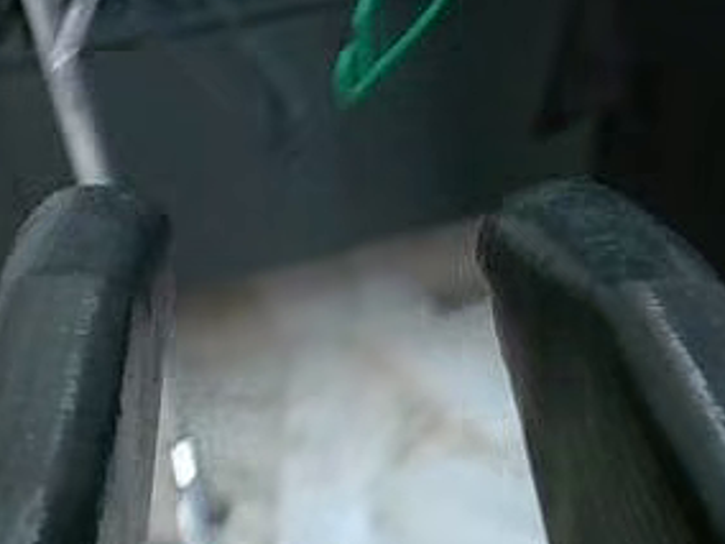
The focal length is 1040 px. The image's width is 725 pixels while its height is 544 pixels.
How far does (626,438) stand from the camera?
7.2 centimetres

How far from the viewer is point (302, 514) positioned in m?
1.211

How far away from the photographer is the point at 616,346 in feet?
0.246

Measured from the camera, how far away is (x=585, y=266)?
0.274ft

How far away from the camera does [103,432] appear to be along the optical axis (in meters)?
0.064

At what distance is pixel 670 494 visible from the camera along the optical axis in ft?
0.220

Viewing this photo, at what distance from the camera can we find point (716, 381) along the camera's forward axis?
0.069 m

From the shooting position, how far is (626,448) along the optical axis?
7.2 centimetres

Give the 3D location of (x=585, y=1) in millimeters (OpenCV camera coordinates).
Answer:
(195, -240, 907)

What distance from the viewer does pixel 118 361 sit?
70 mm
